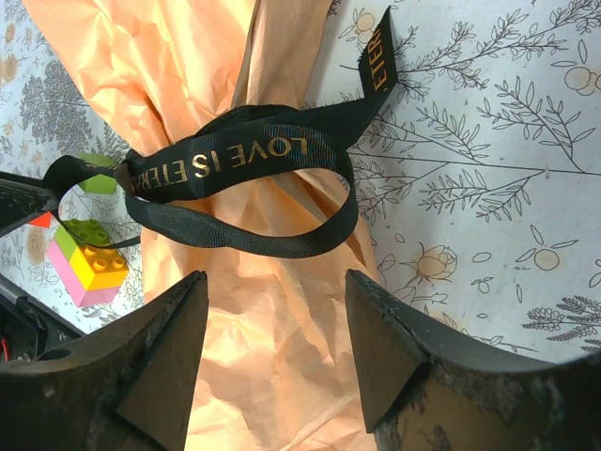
Prompt: What's the depth of pixel (502, 79) in this frame (centimetres)?
Response: 18.9 centimeters

Prompt: How far away does pixel (257, 209) sit from the point where this was shot (centimetres)?
Response: 18.9 centimeters

Prompt: Between pixel (213, 155) and pixel (22, 351), which is nearer the lens?
Response: pixel (213, 155)

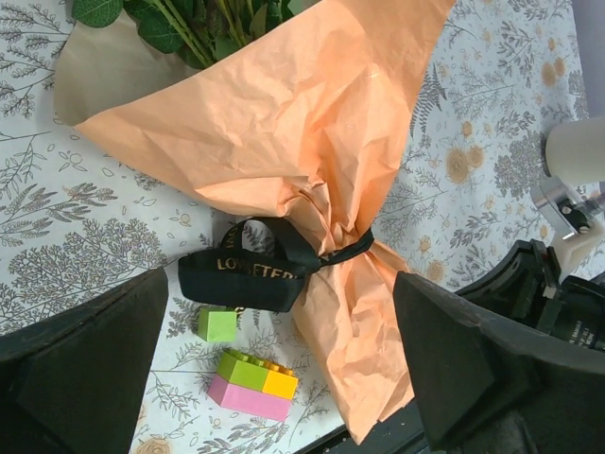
Prompt: What's the depth of pixel (43, 87) in this frame (centimetres)?
Response: 29.0 centimeters

Prompt: How far away does pixel (371, 181) sit from the point where this was shot (centimetres)?
Response: 31.3 centimeters

Prompt: Between pixel (454, 187) and pixel (354, 161), which is nearer the lens?
Response: pixel (354, 161)

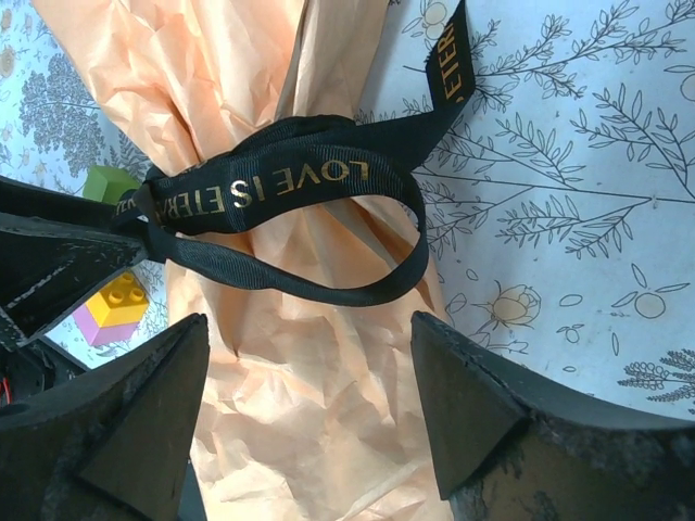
Prompt: What's the depth of pixel (102, 420) in this frame (centimetres)?
Response: 7.4 centimeters

Prompt: How far away does pixel (136, 377) sit from the point where this was shot (centimetres)?
Response: 9.1 centimeters

Prompt: Between pixel (502, 138) and pixel (42, 148), which is nearer the lens?
Response: pixel (502, 138)

